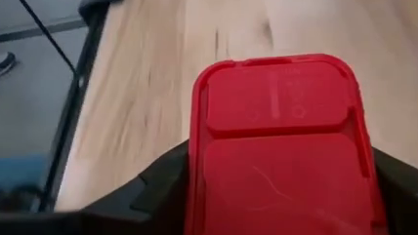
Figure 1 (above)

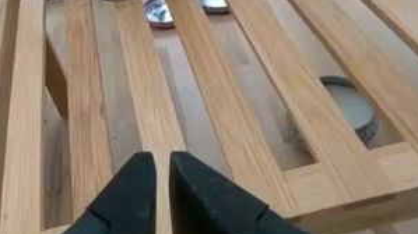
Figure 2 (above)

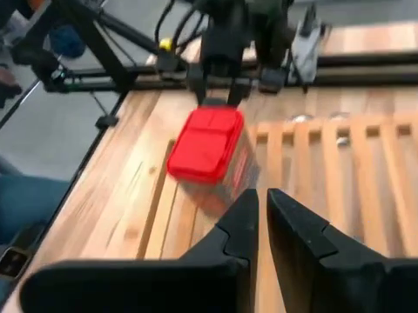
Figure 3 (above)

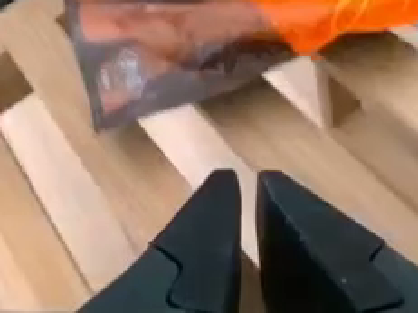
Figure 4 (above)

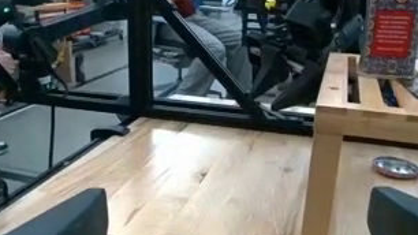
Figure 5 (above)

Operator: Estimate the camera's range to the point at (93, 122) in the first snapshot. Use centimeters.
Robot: 27.2 cm
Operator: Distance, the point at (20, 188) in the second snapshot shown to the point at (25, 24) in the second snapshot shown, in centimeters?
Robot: 11.2 cm
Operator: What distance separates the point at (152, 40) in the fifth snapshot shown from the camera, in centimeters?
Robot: 79.8 cm
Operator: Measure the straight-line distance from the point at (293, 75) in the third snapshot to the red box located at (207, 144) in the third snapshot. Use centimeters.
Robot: 39.8 cm
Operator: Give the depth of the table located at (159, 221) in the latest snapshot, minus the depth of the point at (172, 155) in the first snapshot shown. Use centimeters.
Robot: 34.3 cm
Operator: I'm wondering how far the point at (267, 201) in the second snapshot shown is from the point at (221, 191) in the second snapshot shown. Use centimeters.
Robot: 6.1 cm
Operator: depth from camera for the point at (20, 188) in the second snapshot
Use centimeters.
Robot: 15.5 cm
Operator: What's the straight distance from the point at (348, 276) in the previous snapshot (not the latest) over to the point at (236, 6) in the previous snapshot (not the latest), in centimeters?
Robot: 6.5 cm
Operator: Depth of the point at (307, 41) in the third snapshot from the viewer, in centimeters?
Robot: 57.1 cm
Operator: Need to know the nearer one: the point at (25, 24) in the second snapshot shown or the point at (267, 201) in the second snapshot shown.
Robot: The point at (267, 201) in the second snapshot shown
